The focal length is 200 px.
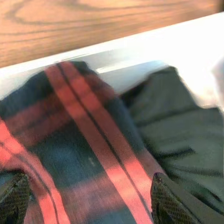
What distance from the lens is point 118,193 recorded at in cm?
16.9

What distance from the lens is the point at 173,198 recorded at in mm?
72

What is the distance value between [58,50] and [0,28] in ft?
0.366

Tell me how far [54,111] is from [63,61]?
49mm

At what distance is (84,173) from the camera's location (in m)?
0.169

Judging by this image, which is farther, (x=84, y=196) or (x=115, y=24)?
(x=115, y=24)

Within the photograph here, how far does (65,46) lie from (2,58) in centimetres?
10.7

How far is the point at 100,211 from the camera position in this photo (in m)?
0.164

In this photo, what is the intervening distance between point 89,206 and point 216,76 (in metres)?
0.285

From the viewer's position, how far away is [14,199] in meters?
0.081

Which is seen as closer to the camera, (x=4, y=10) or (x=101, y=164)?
(x=101, y=164)

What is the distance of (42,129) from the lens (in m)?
0.175

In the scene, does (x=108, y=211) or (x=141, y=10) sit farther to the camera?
(x=141, y=10)

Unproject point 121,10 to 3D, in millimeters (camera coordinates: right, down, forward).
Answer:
(14, -175, 353)

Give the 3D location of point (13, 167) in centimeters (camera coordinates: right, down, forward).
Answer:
(-8.4, 4.7, 16.2)

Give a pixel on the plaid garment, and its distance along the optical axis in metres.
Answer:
[84, 143], 0.177 metres

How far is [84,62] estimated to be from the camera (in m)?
0.197

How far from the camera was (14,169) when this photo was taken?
0.162m
